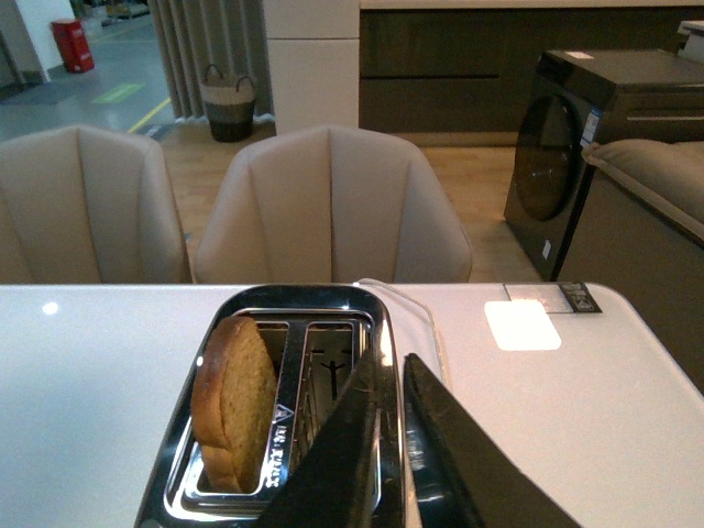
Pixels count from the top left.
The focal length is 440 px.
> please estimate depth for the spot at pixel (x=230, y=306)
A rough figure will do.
38 centimeters or so.
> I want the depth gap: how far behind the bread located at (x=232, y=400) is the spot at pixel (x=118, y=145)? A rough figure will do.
Roughly 57 centimeters.
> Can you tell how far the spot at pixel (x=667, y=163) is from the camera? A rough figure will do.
Roughly 123 centimeters.
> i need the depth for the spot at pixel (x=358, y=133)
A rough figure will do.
84 centimeters, roughly.
